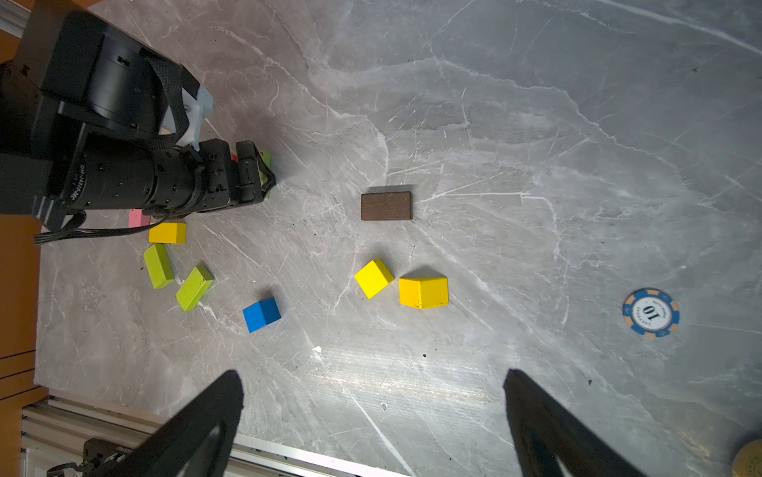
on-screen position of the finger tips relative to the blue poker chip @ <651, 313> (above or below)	below
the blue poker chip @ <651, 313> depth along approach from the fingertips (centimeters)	12.1
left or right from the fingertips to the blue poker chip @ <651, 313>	right
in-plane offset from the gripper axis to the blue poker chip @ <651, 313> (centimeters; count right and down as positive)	25.6, 8.4
